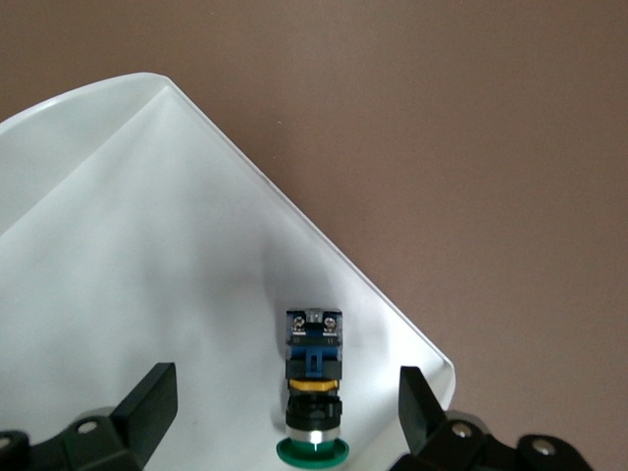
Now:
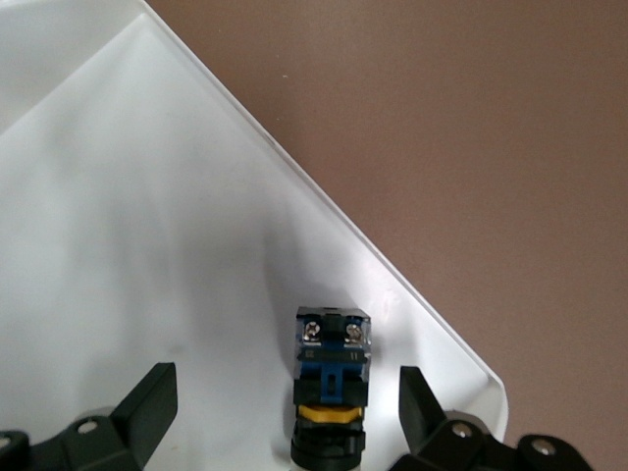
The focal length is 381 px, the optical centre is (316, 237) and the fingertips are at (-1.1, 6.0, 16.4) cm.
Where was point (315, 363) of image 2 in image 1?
[301, 347]
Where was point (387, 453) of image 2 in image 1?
[363, 424]
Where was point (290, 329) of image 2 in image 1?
[283, 323]
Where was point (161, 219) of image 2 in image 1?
[179, 244]
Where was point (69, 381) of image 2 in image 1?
[111, 371]
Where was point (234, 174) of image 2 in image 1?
[238, 206]
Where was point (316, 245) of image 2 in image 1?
[304, 260]
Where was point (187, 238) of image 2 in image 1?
[200, 258]
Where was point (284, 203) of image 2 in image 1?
[277, 228]
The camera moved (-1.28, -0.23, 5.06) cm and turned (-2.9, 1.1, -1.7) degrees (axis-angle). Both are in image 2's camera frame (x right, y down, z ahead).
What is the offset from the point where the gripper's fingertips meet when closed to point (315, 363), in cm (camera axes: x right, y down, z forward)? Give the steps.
Same point in image 1: (301, 347)
Lens distortion: small
Corrected for the turn = (301, 347) rotated by (2.9, -1.1, 1.7) degrees = (291, 326)
Shift in y = 326 - 363 = -37 px
Pixels from centre = 326 - 237 = 89 px
Depth = (focal length · move down - pixels from centre · move ahead) / shift = (381 · (-0.23) - 89 · 5.06) / (-37) = (-87.63 - 450.34) / (-37) = -537.97 / (-37) = 14.5 cm
Right of the camera = (x - centre x) · depth / focal length = (315 - 316) · 14.5 / 381 = 0.0 cm
Down from the camera = (y - centre y) · depth / focal length = (363 - 237) · 14.5 / 381 = 4.8 cm
Offset = (right, down, depth) - fingertips = (0.0, 4.8, 14.5) - (-1.1, 6.0, 16.4) = (1.1, -1.2, -1.9) cm
Would closing now pinch that exact spot? maybe
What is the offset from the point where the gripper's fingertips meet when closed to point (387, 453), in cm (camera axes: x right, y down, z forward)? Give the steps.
Same point in image 1: (363, 424)
Lens distortion: small
Corrected for the turn = (363, 424) rotated by (2.9, -1.1, 1.7) degrees = (349, 401)
Shift in y = 401 - 453 = -52 px
Pixels from centre = 401 - 237 = 164 px
Depth = (focal length · move down - pixels from centre · move ahead) / shift = (381 · (-0.23) - 164 · 5.06) / (-52) = (-87.63 - 829.84) / (-52) = -917.47 / (-52) = 17.6 cm
Right of the camera ≈ 3.3 cm
Down from the camera ≈ 10.1 cm
Offset = (right, down, depth) - fingertips = (3.3, 10.1, 17.6) - (-1.1, 6.0, 16.4) = (4.4, 4.1, 1.2) cm
Would closing now pinch that exact spot? no
